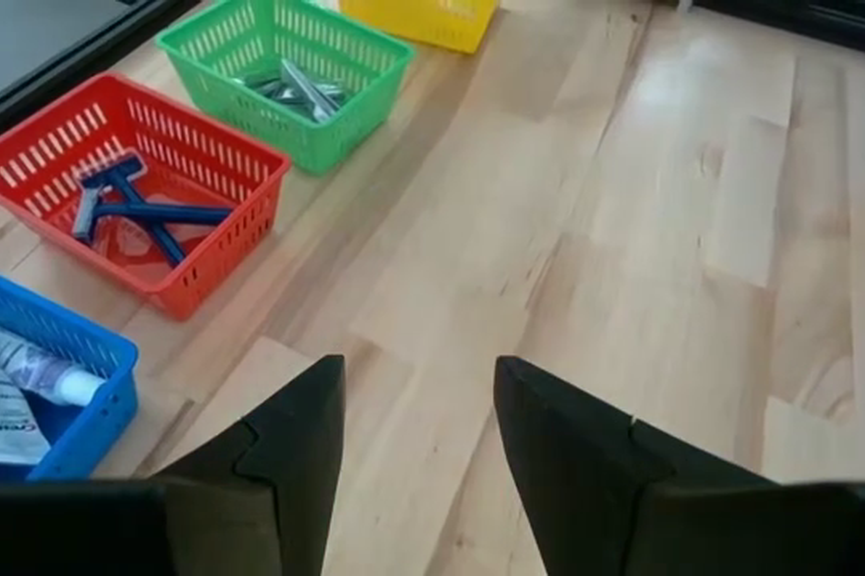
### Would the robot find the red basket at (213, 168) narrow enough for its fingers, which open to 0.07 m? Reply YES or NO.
NO

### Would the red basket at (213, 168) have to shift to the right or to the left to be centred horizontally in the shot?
right

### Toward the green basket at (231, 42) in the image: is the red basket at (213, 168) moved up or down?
up

